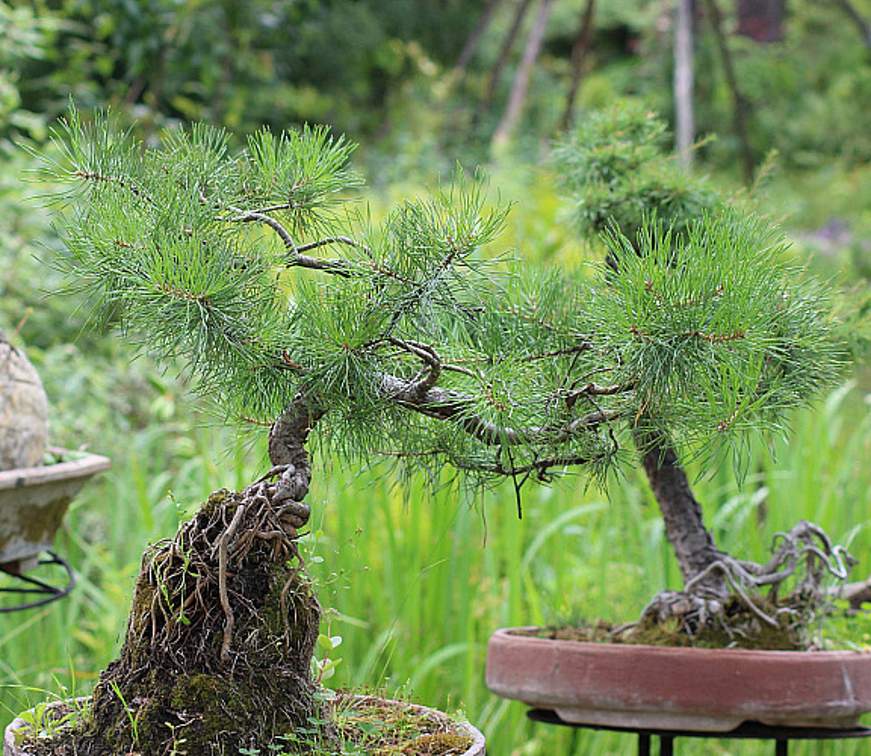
sensor-to-exposed root at pixel (755, 593) distance (cm):
135
farther of the curved branch at pixel (475, 422) and the bonsai trunk at pixel (681, 513):
bonsai trunk
the pot rim at pixel (681, 649) observed depth (cm):
127
sensor-to-spot at pixel (605, 132) distance (cm):
137
